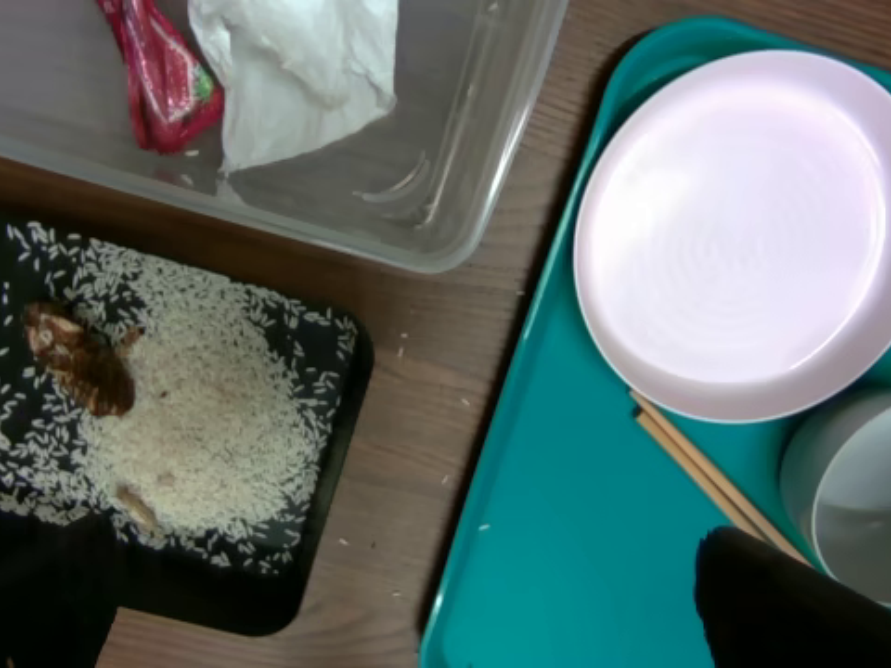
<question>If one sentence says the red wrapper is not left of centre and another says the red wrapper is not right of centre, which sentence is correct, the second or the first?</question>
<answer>the second</answer>
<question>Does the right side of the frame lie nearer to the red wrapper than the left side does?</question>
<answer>no</answer>
